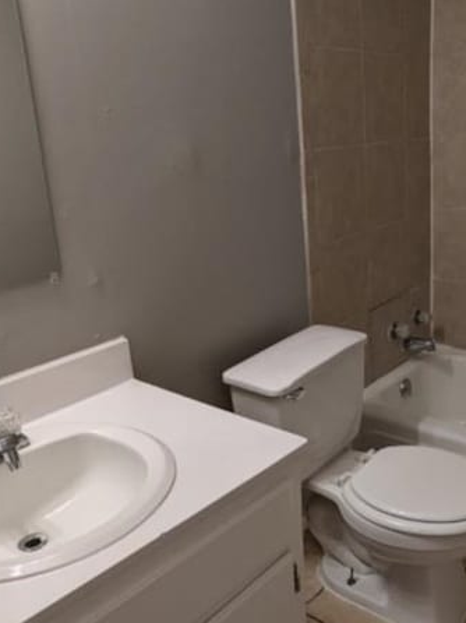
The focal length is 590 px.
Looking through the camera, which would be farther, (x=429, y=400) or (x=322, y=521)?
(x=429, y=400)

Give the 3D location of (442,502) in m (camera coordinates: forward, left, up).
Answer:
(1.43, -0.52, -0.47)

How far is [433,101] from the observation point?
2.38 m

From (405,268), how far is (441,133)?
55 centimetres

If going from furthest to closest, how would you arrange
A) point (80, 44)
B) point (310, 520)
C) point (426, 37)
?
1. point (426, 37)
2. point (310, 520)
3. point (80, 44)

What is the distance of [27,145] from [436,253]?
6.01 ft

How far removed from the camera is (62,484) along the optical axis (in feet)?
3.69

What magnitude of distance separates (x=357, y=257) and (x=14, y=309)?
1259mm

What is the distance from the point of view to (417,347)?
2363 millimetres

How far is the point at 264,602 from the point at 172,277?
2.58 ft

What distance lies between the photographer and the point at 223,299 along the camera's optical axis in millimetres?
1641

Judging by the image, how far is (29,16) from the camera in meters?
1.18

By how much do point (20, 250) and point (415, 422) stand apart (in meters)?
1.43

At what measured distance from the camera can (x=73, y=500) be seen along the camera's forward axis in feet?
3.66

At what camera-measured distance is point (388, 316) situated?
7.58 feet

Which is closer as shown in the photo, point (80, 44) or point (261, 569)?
point (261, 569)

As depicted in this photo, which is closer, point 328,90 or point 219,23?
point 219,23

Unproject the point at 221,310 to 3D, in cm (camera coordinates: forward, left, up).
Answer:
(164, 3, 0)

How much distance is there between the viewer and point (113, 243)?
1.36m

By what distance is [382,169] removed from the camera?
215 cm

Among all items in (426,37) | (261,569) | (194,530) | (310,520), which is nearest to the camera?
(194,530)

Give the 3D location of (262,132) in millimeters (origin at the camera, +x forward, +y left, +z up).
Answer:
(1679, -83, 492)

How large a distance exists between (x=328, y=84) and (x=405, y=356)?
44.0 inches
